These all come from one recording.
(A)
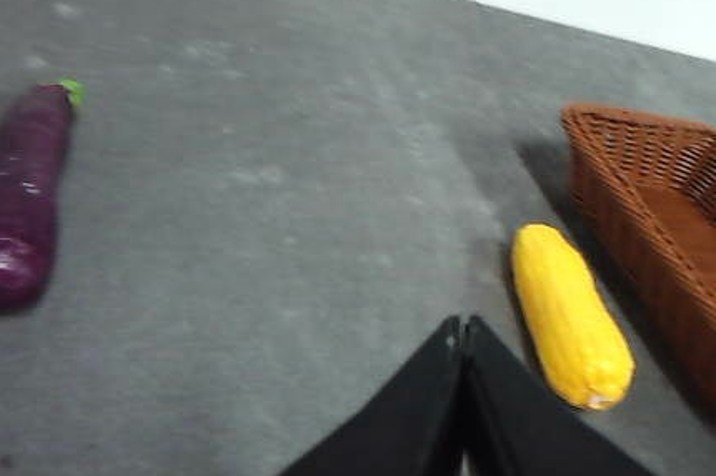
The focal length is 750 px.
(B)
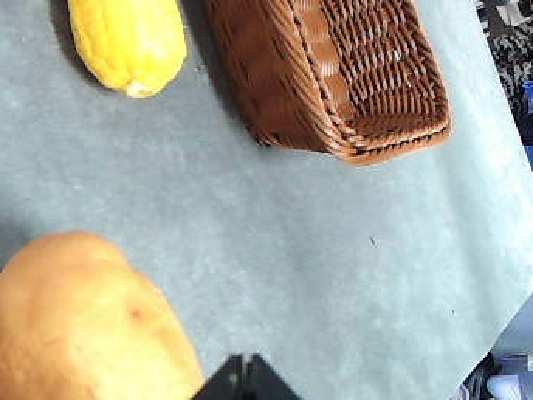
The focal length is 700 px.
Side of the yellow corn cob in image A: right.
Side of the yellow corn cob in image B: left.
